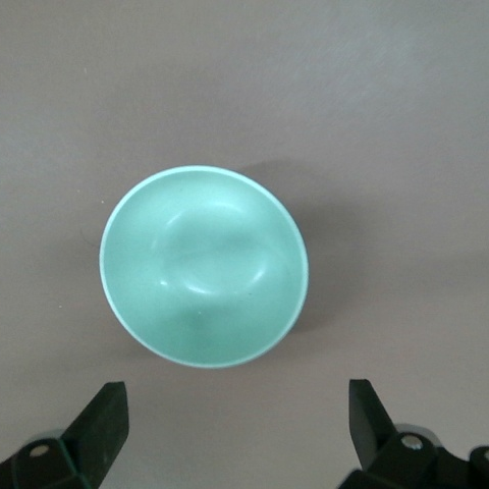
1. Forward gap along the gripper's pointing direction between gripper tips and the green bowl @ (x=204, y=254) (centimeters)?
Looks like 12.9 centimeters.
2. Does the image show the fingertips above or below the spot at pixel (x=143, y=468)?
The fingertips appear above the spot at pixel (x=143, y=468) in the image.
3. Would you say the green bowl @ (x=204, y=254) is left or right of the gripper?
The green bowl @ (x=204, y=254)? left.
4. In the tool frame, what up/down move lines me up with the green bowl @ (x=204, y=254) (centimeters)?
It's 3.9 centimeters up in the gripper's frame.
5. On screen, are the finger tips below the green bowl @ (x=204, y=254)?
Yes.
